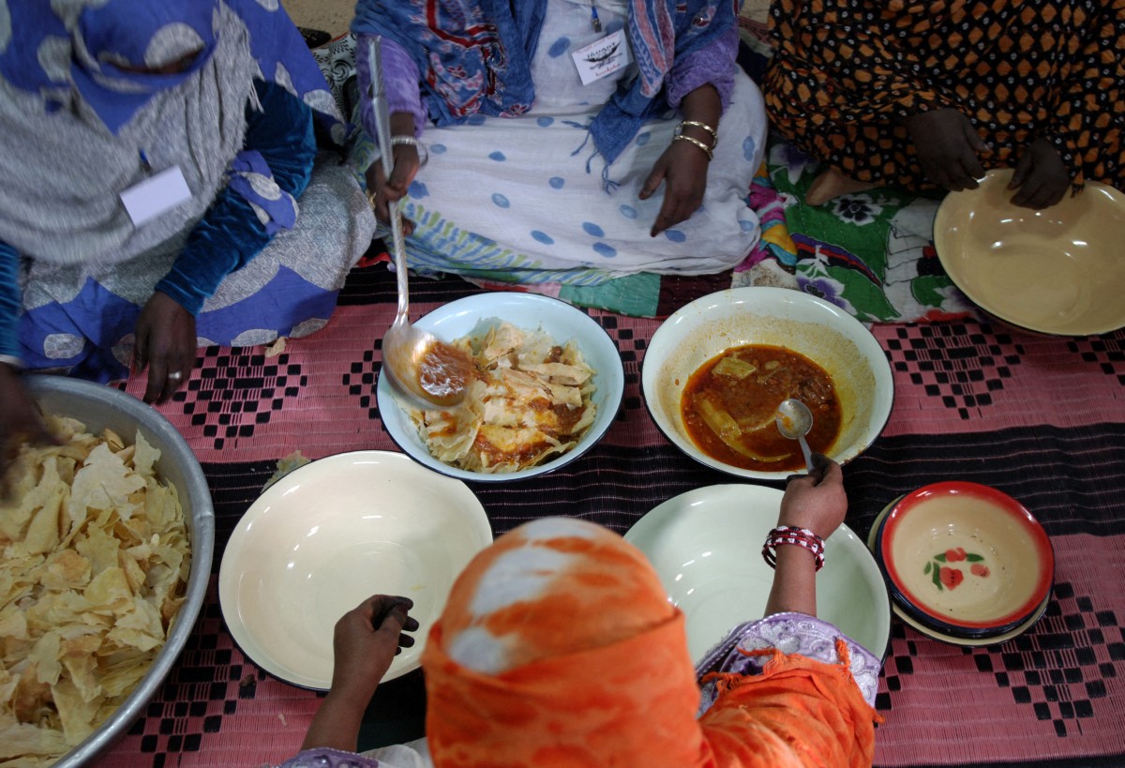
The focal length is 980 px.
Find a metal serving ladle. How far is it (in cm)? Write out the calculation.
Position in the image: (409, 341)
Edge pixels: (371, 40), (432, 405)
Size in the image = √((432 − 371)² + (405 − 40)²) = 370 px
Physical size ≈ 44.4 cm
Depth = focal length × physical size / size in the image = 980 × 44.4 / 370 = 117.6 cm
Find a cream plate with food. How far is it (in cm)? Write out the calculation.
Position in the image: (512, 390)
Edge pixels: (395, 442), (613, 342)
Size in the image = √((613 − 395)² + (442 − 342)²) = 240 px
Physical size ≈ 28.3 cm
Depth = focal length × physical size / size in the image = 980 × 28.3 / 240 = 115.6 cm
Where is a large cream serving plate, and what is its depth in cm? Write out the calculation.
Position in the image: (344, 556)
Edge pixels: (227, 624), (468, 489)
Size in the image = √((468 − 227)² + (624 − 489)²) = 276 px
Physical size ≈ 30.8 cm
Depth = focal length × physical size / size in the image = 980 × 30.8 / 276 = 109.4 cm
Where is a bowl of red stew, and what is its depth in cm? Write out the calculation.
Position in the image: (760, 371)
Edge pixels: (641, 374), (893, 385)
Size in the image = √((893 − 641)² + (385 − 374)²) = 252 px
Physical size ≈ 30.3 cm
Depth = focal length × physical size / size in the image = 980 × 30.3 / 252 = 117.8 cm
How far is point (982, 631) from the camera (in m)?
1.00
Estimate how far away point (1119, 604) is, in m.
1.08
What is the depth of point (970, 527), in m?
1.08
